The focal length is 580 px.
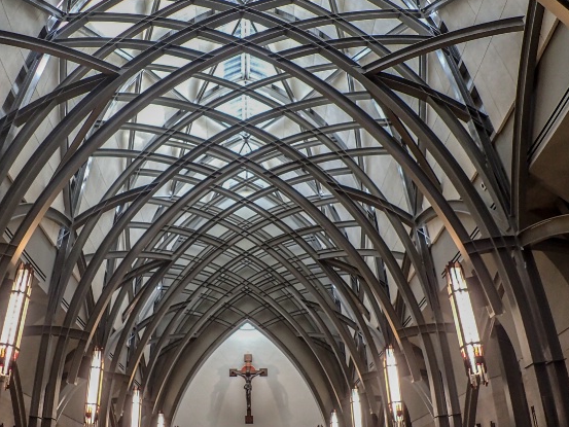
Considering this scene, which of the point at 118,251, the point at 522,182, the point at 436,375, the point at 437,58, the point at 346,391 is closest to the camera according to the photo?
the point at 522,182

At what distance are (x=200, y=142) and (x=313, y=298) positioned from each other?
18.5 meters

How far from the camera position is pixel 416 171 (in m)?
17.7

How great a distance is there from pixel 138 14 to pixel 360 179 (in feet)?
34.8

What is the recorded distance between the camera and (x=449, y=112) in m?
16.7

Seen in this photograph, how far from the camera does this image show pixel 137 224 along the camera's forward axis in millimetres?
27778

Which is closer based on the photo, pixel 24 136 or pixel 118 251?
pixel 24 136

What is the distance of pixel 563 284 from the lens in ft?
56.0

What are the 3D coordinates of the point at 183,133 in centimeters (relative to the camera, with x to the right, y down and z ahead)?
(-415, -328, 2384)

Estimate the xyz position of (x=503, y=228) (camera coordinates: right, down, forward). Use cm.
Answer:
(580, 42, 1591)

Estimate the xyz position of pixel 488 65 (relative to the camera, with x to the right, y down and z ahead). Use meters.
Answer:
(5.40, -3.93, 16.12)

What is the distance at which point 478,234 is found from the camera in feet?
62.9

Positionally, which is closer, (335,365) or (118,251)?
(118,251)

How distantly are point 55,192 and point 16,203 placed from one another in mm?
1278

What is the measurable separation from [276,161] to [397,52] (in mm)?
16393

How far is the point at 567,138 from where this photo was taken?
1316 cm

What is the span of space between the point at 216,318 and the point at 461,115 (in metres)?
29.6

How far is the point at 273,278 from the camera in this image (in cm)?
3729

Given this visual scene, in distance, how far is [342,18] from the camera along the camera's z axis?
60.6 ft

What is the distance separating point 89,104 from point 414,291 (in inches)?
629

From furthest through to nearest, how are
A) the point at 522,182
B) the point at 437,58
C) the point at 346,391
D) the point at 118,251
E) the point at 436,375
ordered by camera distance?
the point at 346,391 > the point at 118,251 > the point at 436,375 > the point at 437,58 > the point at 522,182

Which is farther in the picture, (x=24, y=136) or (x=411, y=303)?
(x=411, y=303)

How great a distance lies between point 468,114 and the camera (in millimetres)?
16576
